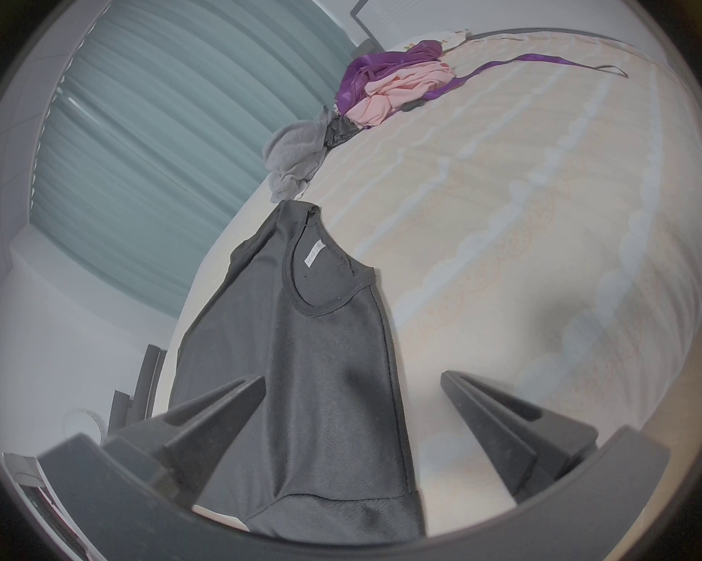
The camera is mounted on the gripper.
### What's the z-distance of the point at (454, 422) from the camera, in cm?
7.2

### If you measured from the camera, would the point at (364, 211) or the point at (390, 388) be closer?
point at (390, 388)

### I need to know: is the point at (445, 322) nearer the camera than the point at (394, 252) is? Write 1 for yes and 0 for no.
1

### Is the point at (196, 249) nearer the camera than the point at (461, 284) is? Write 1 for yes and 0 for no.
0

### Estimate the distance that separates the point at (364, 211) and the point at (454, 422). (in cm)
19.2

### What's the 3D distance the point at (445, 322) to the point at (461, 284), in cm?
2.4

